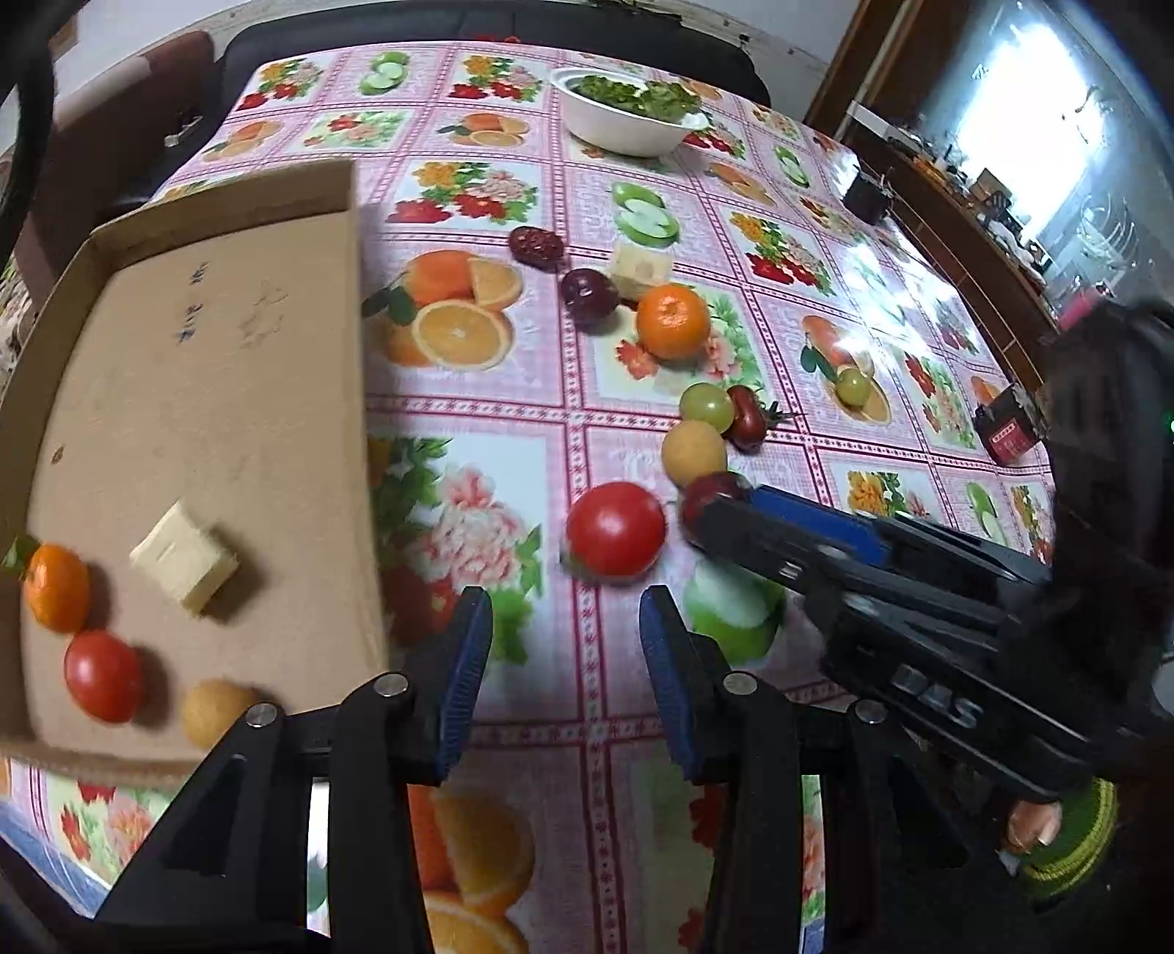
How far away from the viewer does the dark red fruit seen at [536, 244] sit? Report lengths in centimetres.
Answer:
The depth is 21.7 centimetres.
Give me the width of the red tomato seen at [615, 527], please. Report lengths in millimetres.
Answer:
About 34 millimetres across.
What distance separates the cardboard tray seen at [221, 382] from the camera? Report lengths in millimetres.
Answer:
Around 153 millimetres.
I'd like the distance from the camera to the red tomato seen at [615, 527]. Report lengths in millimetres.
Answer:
Close to 139 millimetres.
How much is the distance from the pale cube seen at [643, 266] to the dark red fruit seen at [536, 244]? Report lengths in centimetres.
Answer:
That's roughly 5.8 centimetres.
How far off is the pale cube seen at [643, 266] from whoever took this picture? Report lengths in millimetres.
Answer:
Maybe 209 millimetres.
